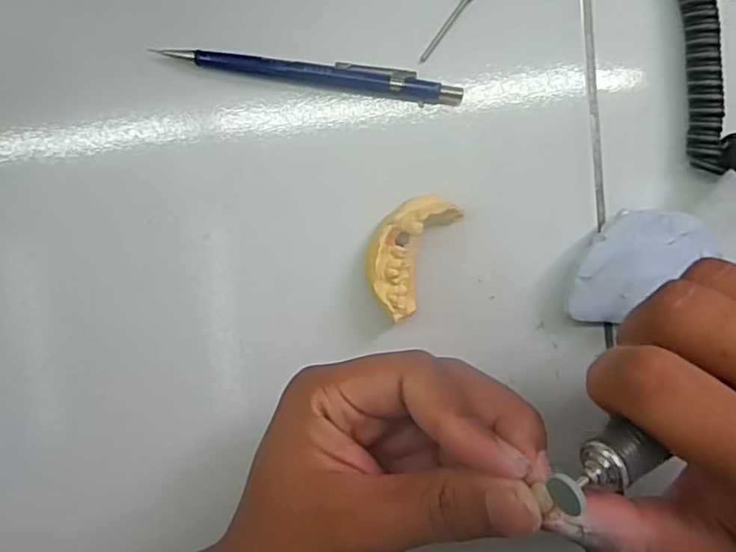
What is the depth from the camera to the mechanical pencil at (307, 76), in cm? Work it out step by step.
Opposite edges: (152, 49), (463, 96)
Actual span across the line of sight ≈ 14.2 cm
Span in pixels = √((463 - 152)² + (96 - 49)²) = 315 px
Focal length ≈ 580 px
Distance = focal length × actual span / span in pixels = 580 × 14.2 / 315 = 26.1 cm
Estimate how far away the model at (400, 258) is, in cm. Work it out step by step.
Opposite edges: (450, 202), (391, 319)
Actual span across the line of sight ≈ 5.9 cm
Span in pixels = √((450 - 391)² + (319 - 202)²) = 131 px
Distance = focal length × actual span / span in pixels = 580 × 5.9 / 131 = 26.1 cm
